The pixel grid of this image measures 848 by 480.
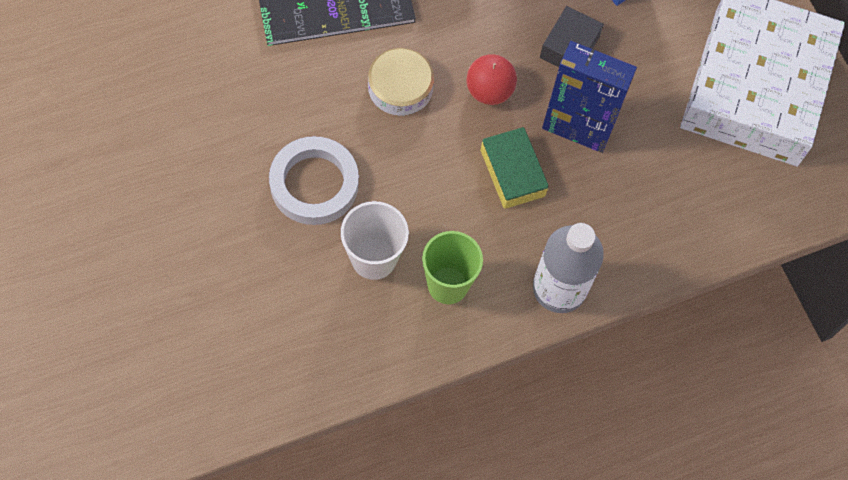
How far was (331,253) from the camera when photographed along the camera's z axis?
5.235 ft

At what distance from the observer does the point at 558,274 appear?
1.472 meters

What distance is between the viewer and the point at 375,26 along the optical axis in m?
1.715

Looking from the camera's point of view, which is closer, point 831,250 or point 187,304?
point 187,304

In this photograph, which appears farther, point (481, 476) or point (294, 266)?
point (481, 476)

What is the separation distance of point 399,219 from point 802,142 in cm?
52.0

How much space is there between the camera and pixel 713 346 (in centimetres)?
227.0

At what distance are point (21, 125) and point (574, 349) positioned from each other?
1.047 m

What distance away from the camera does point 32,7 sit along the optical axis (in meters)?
1.708

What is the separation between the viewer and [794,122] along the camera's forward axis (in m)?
1.625

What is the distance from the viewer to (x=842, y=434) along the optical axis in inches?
87.41

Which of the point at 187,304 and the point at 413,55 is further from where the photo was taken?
the point at 413,55

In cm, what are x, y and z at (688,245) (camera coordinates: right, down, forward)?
(33.3, 0.7, 162.1)

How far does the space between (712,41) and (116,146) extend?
77.7cm

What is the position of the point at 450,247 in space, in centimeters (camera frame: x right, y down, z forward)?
(3.2, 0.9, 154.5)

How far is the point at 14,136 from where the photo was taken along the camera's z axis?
1.636m

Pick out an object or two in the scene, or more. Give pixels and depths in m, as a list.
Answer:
- box (587, 96): 1.556 m
- cup (451, 265): 1.585 m

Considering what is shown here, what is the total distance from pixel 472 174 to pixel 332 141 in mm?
183
